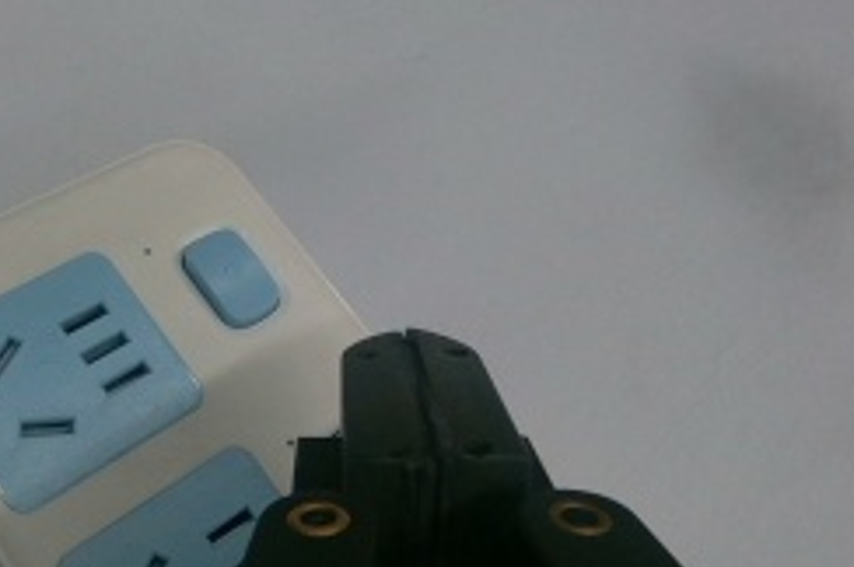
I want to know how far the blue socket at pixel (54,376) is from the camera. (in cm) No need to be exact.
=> 12
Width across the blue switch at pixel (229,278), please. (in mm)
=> 12
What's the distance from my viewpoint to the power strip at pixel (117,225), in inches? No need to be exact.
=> 5
